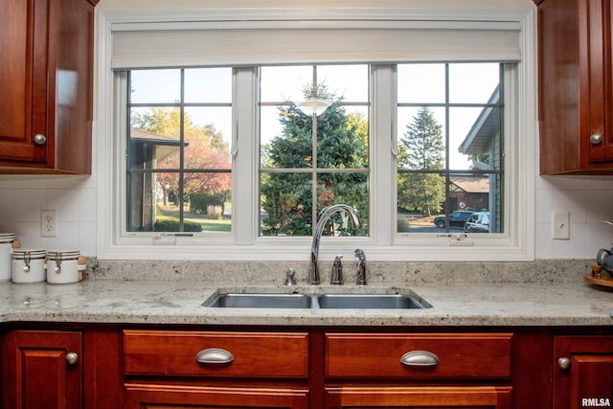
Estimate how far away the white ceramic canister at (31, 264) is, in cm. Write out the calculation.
Edge pixels: (29, 248), (29, 283)
Physical span ≈ 14.5 cm
Span in pixels = 283 − 248 = 35 px
Focal length ≈ 380 px
Depth = focal length × physical span / span in pixels = 380 × 14.5 / 35 = 157.4 cm
